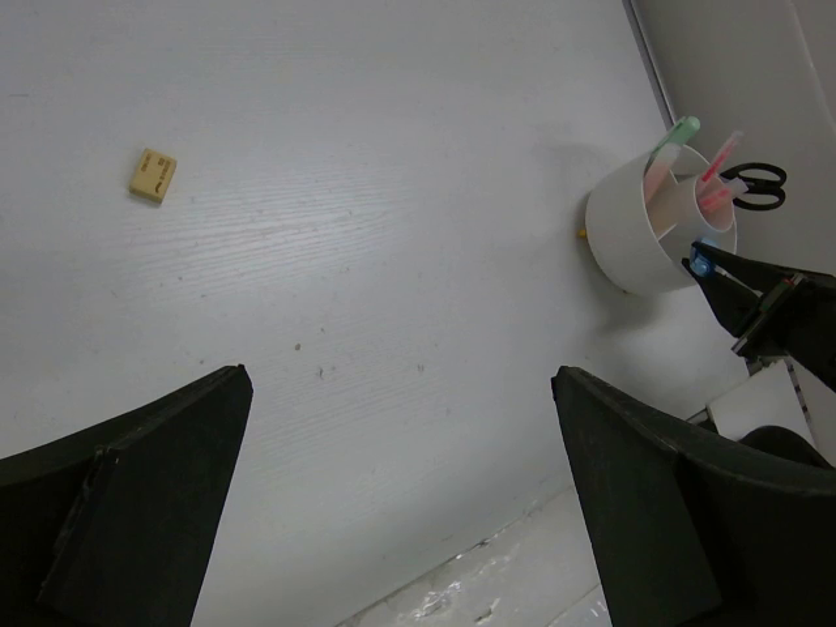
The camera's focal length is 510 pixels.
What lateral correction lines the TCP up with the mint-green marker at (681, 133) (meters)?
0.249 to the right
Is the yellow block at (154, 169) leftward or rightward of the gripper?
left
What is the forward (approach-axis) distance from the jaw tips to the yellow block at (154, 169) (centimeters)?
23.1
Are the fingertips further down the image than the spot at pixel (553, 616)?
no
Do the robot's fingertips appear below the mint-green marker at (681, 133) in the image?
yes
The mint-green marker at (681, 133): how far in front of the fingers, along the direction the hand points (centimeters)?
35.0
